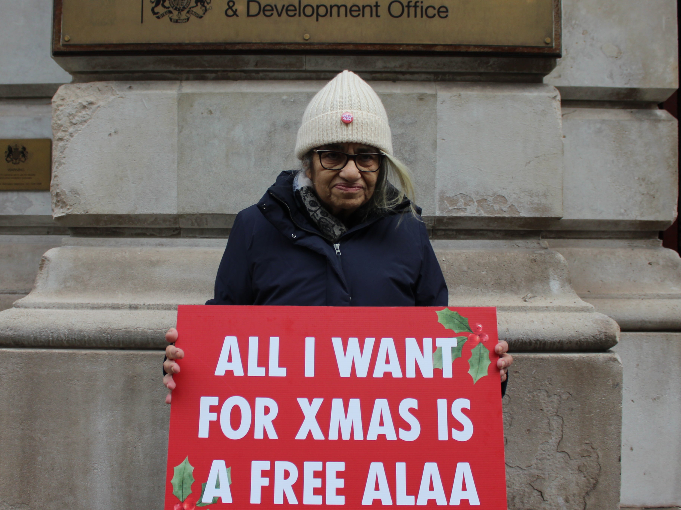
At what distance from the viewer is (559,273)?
293cm

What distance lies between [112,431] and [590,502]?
7.18 feet

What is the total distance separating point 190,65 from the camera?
9.51 feet

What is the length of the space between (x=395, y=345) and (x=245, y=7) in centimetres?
188

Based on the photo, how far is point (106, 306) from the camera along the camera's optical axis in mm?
2729

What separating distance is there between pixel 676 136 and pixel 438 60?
4.65ft

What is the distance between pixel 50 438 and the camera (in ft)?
8.63

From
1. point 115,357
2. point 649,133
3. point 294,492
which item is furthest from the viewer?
point 649,133

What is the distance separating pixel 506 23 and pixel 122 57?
1924mm

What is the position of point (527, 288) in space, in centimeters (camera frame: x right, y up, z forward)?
(91, -16, 290)

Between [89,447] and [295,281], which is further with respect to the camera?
[89,447]

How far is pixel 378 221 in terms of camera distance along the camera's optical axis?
6.56 feet

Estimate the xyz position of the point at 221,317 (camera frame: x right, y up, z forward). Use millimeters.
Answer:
(-389, -205, 1900)

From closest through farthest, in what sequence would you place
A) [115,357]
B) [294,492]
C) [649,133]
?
[294,492], [115,357], [649,133]

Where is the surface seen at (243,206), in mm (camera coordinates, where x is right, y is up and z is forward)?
(-479, 240, 2874)

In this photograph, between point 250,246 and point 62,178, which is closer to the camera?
point 250,246

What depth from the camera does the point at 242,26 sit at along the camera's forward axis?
2837 mm

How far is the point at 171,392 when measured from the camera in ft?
6.21

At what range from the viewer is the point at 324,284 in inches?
75.9

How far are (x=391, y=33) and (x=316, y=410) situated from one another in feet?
6.22

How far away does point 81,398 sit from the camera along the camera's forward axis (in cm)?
263

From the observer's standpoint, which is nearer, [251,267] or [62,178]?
[251,267]

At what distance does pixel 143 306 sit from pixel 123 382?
358 mm
